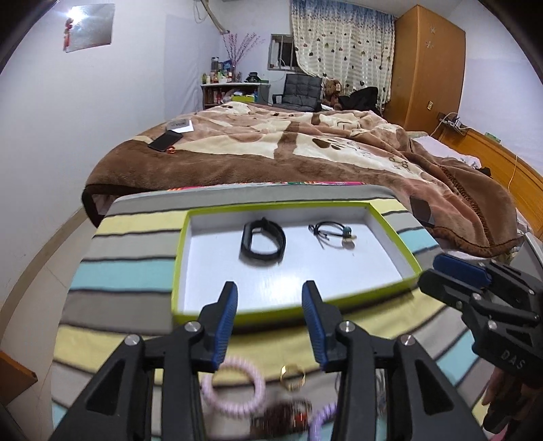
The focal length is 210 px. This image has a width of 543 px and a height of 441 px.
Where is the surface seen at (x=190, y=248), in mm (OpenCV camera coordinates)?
(-99, 19, 253)

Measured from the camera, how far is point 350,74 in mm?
1815

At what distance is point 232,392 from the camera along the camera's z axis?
0.134 metres

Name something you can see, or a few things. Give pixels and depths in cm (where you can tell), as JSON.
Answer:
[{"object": "green-rimmed tray", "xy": [393, 233], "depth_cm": 25.9}, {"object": "pink coil hair tie", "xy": [234, 385]}, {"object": "gold ring", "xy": [292, 375]}, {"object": "black band", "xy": [262, 242]}, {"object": "striped cloth", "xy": [129, 271], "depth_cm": 21.3}, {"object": "dark cord bracelet", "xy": [334, 233]}]

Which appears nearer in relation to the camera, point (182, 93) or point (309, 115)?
point (309, 115)

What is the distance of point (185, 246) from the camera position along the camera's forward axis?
0.758ft

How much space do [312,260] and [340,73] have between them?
2615 mm

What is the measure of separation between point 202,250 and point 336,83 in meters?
2.483

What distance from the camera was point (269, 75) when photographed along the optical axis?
2.071 m

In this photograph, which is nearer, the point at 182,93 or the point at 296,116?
the point at 296,116

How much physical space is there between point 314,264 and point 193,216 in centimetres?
16.8

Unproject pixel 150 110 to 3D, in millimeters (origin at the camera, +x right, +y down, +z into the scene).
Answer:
(-1023, -1062, 1360)

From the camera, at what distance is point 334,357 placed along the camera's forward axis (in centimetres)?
6.5

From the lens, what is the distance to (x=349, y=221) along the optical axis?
1.036 feet

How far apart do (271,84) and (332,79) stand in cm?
77.0

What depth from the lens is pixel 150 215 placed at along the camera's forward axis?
29.5 cm

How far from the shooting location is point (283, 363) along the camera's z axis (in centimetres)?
15.7

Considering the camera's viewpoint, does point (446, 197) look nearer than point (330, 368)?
No
